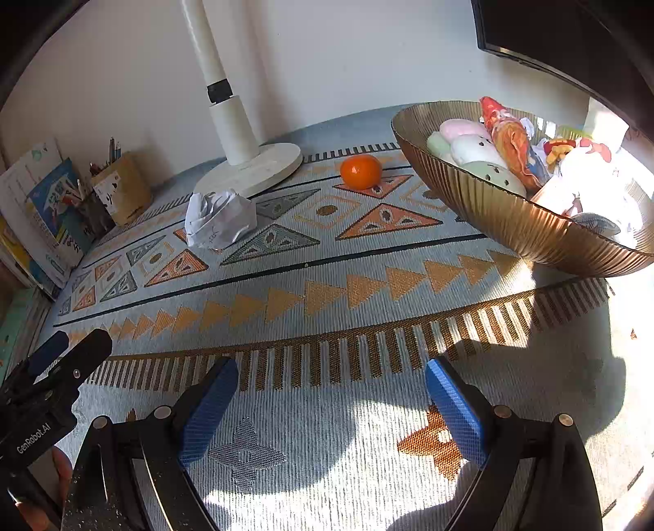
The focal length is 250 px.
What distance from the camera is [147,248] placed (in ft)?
0.85

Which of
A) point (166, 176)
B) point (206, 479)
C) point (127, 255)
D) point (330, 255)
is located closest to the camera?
point (206, 479)

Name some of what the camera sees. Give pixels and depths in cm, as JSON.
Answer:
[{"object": "bowl", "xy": [511, 217], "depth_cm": 9.3}]

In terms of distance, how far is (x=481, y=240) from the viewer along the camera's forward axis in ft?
0.54

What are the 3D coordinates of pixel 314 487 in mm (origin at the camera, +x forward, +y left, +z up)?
(91, 7, -92)

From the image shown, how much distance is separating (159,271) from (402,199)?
0.826 ft

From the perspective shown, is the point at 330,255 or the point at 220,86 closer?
the point at 330,255

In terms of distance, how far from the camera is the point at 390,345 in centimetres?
13.1

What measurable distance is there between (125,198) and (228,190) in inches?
12.10

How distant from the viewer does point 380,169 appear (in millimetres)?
218

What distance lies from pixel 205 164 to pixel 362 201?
1.084 ft

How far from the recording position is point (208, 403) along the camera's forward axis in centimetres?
7.9

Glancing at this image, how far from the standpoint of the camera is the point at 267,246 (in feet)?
0.67

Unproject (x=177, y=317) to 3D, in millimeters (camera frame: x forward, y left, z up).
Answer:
(174, 122, -22)

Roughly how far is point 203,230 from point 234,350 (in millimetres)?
106

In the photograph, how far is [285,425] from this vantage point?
0.11m

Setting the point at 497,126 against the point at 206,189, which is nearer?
the point at 497,126

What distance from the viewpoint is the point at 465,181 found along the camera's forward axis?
102mm
